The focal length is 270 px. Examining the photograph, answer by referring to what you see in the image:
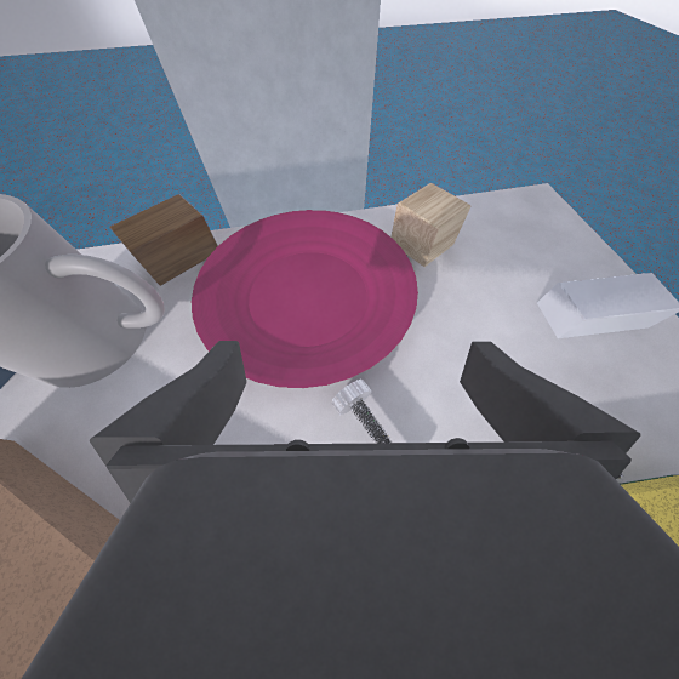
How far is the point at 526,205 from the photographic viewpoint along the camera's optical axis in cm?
27.1

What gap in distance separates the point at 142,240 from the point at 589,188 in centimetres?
237.6

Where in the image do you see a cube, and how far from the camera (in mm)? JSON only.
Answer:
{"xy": [428, 223], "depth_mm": 201}

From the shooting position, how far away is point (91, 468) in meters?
0.158

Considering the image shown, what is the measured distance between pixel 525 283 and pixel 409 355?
123 mm

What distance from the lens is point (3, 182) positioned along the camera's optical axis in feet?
5.645

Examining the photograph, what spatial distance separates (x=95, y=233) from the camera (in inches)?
58.52

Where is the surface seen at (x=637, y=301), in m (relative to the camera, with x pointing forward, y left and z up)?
(0.182, -0.200, 0.026)

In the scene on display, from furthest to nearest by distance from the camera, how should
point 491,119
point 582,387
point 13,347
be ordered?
point 491,119
point 582,387
point 13,347

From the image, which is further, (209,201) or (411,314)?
(209,201)

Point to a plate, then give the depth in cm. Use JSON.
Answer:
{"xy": [306, 297], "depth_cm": 21.2}

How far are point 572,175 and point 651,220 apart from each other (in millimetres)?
504

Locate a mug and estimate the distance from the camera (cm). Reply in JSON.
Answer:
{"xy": [62, 308], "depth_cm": 14.4}

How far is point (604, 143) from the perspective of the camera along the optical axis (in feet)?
6.246

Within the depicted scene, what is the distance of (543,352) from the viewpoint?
0.193 m

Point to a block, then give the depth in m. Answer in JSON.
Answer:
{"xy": [166, 238], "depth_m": 0.203}

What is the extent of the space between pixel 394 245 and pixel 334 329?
8.5cm

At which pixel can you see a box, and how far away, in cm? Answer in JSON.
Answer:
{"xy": [606, 304], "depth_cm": 18.1}

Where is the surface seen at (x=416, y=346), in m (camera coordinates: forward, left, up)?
(0.196, -0.056, -0.005)

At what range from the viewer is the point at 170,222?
206mm

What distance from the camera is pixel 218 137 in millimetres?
1112

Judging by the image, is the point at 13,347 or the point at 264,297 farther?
the point at 264,297

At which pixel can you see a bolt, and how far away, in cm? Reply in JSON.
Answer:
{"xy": [359, 408], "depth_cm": 15.9}
